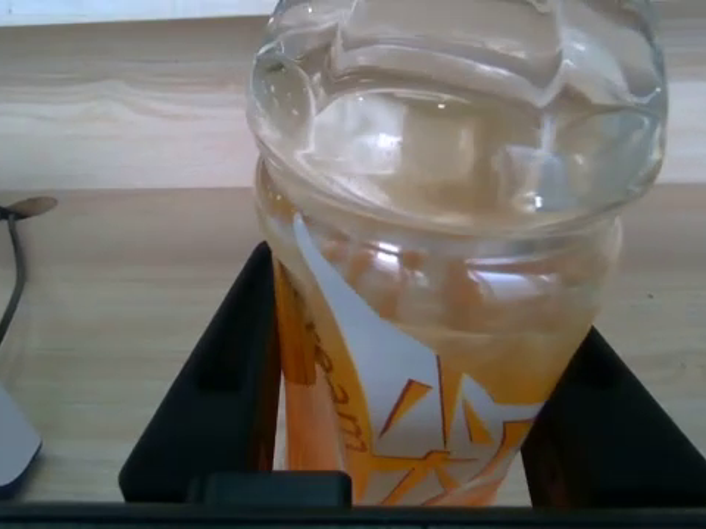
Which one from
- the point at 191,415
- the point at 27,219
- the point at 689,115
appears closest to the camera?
the point at 191,415

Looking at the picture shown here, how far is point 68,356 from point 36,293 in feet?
0.28

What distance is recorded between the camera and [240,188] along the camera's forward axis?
0.46 metres

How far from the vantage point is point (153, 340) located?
0.955ft

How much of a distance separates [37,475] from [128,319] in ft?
0.35

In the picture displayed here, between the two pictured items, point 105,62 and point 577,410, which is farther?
point 105,62

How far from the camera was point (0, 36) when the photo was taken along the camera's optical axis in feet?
1.33

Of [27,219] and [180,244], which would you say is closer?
[180,244]

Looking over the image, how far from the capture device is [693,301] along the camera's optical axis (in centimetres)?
29.3

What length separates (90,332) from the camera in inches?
11.82

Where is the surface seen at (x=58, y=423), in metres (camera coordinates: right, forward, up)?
(-0.148, 0.243, -0.080)

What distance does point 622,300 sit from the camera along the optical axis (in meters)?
0.30

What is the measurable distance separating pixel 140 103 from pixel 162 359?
26.1 centimetres

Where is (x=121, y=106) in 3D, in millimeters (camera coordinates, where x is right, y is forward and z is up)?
(-206, 432, 141)

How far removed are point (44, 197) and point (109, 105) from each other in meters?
0.12

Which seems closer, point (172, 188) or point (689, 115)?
point (689, 115)

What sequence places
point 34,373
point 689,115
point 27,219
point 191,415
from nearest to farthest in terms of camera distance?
point 191,415, point 34,373, point 689,115, point 27,219

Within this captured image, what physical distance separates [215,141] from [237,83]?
5.9 cm

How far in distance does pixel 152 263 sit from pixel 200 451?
32.3 cm

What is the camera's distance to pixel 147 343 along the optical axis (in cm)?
28.9

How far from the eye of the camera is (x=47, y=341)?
29.7cm

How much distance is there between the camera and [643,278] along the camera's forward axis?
1.030ft

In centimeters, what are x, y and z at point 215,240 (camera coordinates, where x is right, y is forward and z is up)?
(-10.9, 38.5, 1.9)
